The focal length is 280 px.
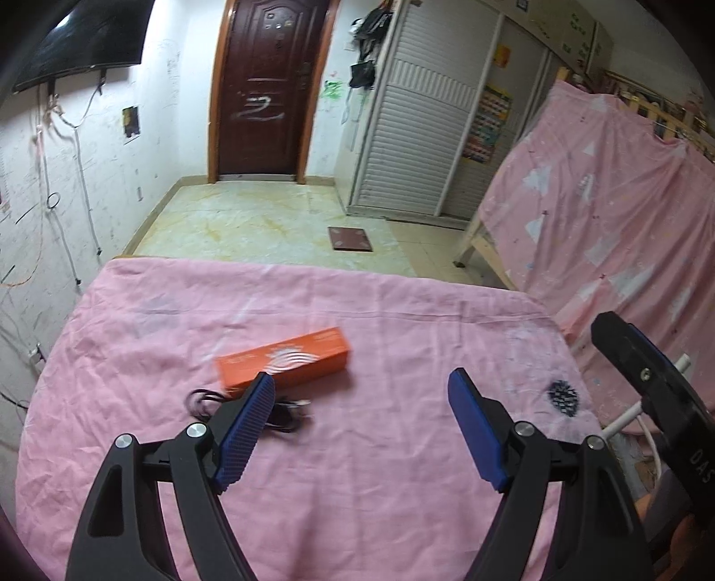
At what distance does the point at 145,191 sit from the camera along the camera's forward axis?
130.8 cm

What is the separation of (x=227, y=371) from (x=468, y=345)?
21.3 centimetres

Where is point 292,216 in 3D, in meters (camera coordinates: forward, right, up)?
(1.860, -0.475, 0.636)

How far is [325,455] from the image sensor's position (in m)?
0.157

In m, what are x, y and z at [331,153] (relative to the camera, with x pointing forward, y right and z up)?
(2.172, -0.244, 1.345)

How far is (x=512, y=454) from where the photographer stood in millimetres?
65

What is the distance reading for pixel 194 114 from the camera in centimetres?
155.7

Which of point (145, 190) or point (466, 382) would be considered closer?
point (466, 382)

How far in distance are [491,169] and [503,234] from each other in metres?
0.990

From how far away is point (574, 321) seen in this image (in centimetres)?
94.5

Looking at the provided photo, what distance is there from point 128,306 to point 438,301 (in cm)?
31.2

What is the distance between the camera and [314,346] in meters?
0.190

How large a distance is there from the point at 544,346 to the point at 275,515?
324mm

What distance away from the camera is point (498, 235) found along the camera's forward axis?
145.0 centimetres

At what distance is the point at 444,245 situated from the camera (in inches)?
79.82

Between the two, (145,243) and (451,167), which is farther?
(451,167)

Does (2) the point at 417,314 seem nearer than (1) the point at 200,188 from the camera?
Yes

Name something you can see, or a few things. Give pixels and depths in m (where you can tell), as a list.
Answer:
- pink-covered table (358, 492): 0.143 m
- coiled black cable (286, 414)
- orange box (284, 363): 0.175 m
